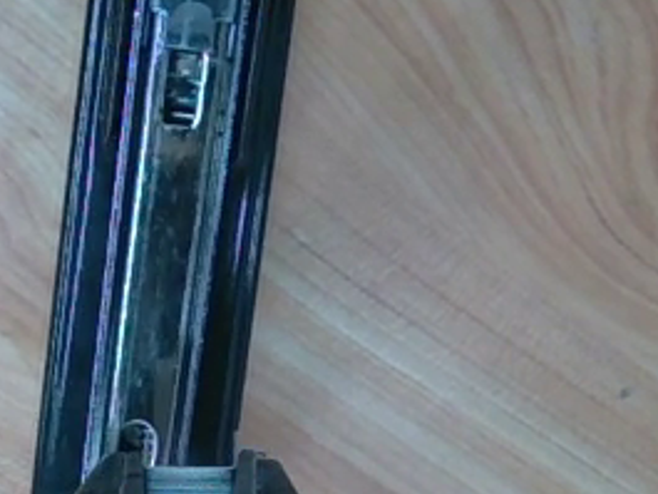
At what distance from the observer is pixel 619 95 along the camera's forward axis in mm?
190

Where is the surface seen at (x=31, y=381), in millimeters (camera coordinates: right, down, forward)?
(-54, 24, 186)

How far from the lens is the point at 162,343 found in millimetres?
158

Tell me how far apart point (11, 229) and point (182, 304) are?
1.65 inches

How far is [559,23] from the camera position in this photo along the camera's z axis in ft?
0.610

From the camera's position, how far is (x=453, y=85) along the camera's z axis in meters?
0.186

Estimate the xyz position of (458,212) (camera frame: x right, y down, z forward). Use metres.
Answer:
(0.021, -0.006, 0.190)

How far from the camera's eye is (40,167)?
179mm

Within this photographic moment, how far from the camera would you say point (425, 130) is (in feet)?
0.612

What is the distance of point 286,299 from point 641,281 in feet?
0.205

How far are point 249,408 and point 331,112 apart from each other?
5.4 cm

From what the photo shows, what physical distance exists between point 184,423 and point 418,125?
0.065 m

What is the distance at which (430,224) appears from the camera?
19.0 cm

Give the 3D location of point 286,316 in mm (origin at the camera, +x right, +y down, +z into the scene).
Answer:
(-8, 13, 190)

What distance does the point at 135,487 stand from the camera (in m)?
0.127

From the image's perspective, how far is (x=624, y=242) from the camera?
195 mm

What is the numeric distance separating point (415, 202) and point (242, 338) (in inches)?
1.73

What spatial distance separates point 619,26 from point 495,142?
0.088 feet
